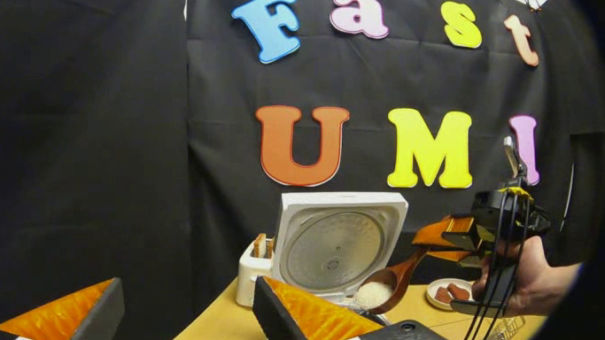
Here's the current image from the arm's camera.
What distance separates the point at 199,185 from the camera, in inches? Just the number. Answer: 36.6
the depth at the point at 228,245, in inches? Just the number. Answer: 37.8
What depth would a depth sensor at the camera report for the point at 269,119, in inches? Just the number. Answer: 36.7
